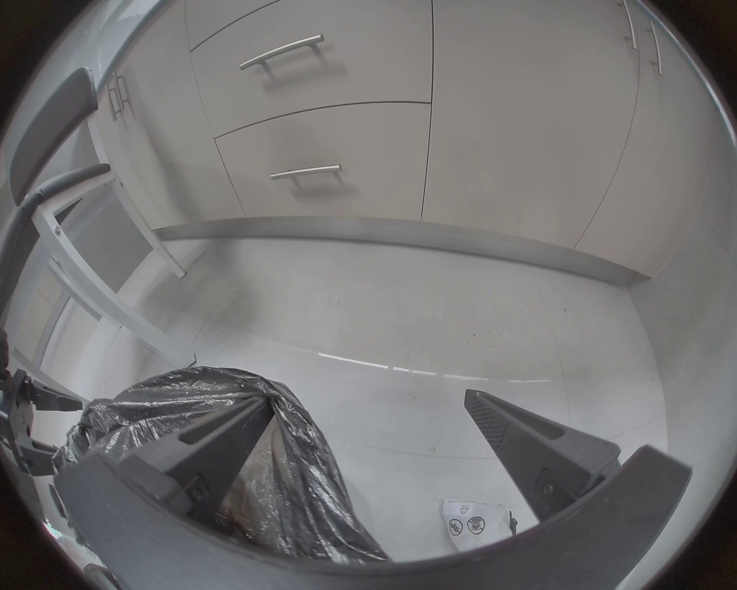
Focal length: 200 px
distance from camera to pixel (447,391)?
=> Close to 293 millimetres.
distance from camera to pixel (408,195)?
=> Close to 360 millimetres.
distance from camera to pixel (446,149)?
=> Close to 274 millimetres.
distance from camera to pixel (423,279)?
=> Close to 447 millimetres.
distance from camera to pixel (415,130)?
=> Close to 262 millimetres.
